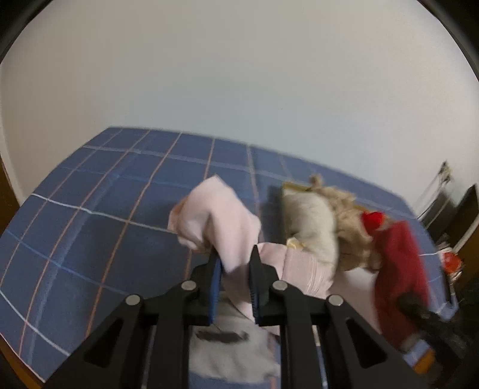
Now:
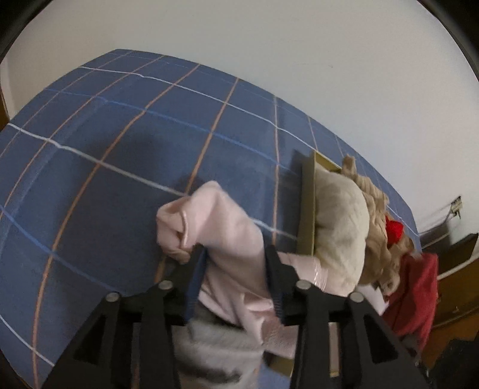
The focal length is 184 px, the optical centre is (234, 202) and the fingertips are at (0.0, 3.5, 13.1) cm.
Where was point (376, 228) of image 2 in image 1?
[344, 222]
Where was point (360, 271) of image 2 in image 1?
[333, 255]
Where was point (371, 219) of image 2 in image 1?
[338, 216]
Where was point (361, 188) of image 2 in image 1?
[326, 196]
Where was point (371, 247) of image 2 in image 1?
[343, 237]
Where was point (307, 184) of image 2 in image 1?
[281, 208]
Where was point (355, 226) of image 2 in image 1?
[316, 223]
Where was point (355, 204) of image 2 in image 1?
[313, 208]
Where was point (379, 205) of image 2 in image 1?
[346, 204]
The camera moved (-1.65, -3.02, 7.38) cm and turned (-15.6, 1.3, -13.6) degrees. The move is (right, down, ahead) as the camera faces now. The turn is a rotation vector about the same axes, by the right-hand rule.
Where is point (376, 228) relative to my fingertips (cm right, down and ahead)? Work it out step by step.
Match in image 1: (344, 222)
Lens distortion: too large to triangulate
Depth ≈ 17.3 cm
Right of the camera ≈ 17.3 cm
Down from the camera ≈ 3.2 cm
From the fingertips = (right, down, depth) − fingertips = (17.3, 3.2, 17.3) − (0.0, 3.5, 13.1) = (17.3, -0.3, 4.2) cm
Would the fingertips close on that exact spot? no
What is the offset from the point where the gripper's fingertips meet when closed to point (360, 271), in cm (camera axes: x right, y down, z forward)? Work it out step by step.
Match in image 1: (333, 255)
Lens distortion: too large to triangulate
Depth ≈ 13.6 cm
Right of the camera ≈ 12.1 cm
Down from the camera ≈ 6.6 cm
From the fingertips = (right, down, depth) − fingertips = (12.1, 6.6, 13.6) − (0.0, 3.5, 13.1) = (12.1, 3.1, 0.5) cm
Would the fingertips close on that exact spot? no
